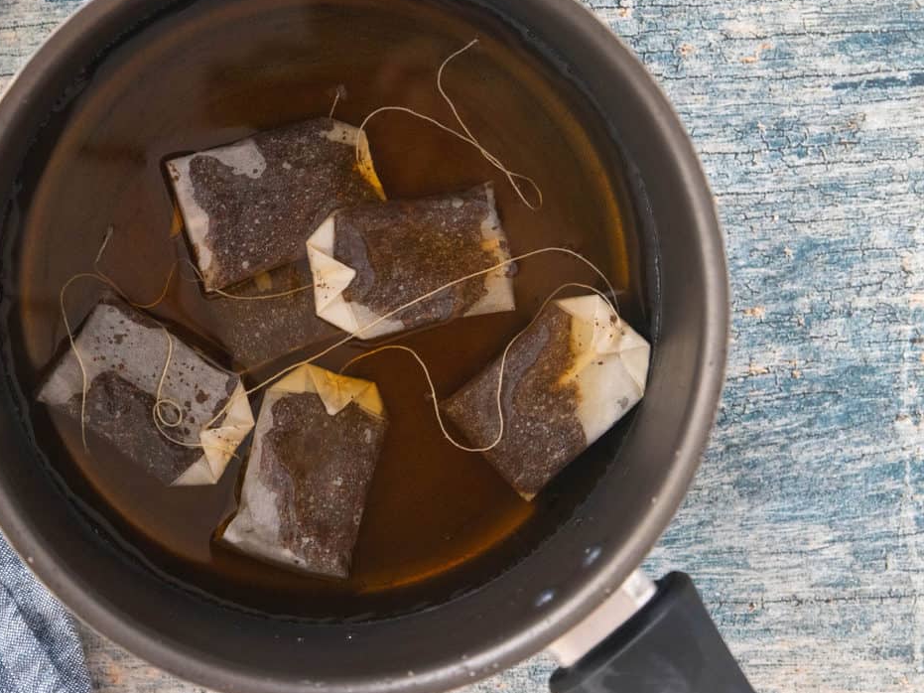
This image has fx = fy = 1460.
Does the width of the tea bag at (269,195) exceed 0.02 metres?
Yes.
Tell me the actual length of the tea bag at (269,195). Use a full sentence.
The true length of the tea bag at (269,195), not its pixel size, is 0.060 metres.
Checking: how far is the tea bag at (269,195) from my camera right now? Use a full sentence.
The image puts the tea bag at (269,195) at a depth of 0.438 metres.
